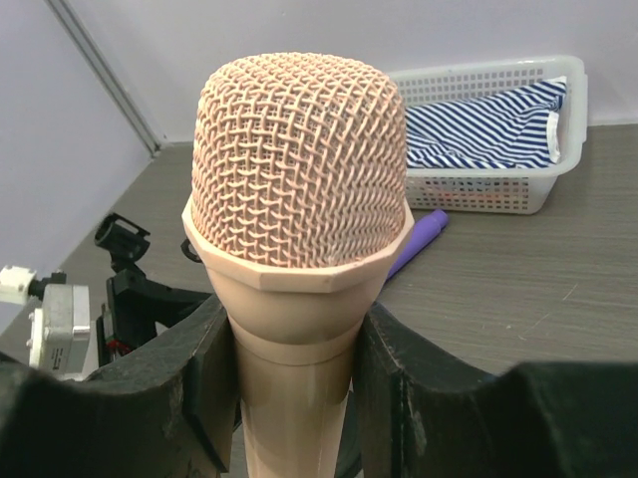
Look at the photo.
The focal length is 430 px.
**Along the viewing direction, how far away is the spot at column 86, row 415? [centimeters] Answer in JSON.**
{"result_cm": 4.3}

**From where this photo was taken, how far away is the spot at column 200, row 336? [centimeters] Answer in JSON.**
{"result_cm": 9.6}

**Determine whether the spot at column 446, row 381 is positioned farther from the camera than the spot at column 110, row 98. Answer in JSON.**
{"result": false}

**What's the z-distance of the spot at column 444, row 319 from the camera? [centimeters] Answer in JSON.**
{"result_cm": 51.2}

